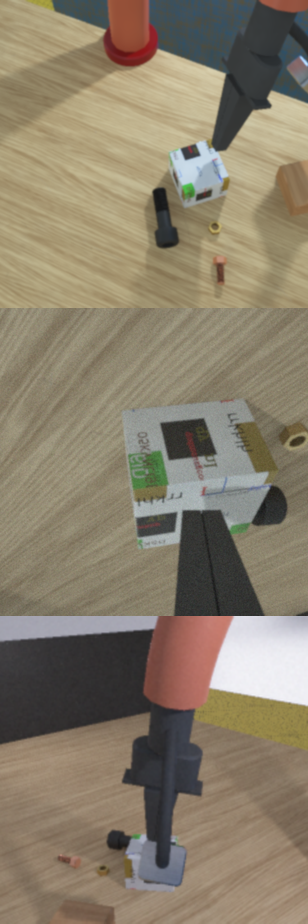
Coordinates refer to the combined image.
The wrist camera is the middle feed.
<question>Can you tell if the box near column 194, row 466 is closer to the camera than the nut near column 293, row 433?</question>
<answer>yes</answer>
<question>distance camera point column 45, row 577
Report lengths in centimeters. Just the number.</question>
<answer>32.9</answer>
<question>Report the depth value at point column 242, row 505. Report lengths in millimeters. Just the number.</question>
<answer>161</answer>
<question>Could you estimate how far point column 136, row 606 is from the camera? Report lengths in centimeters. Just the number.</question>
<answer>48.2</answer>
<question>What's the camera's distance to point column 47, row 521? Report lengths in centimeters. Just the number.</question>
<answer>24.2</answer>
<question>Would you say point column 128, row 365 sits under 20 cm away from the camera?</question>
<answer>yes</answer>
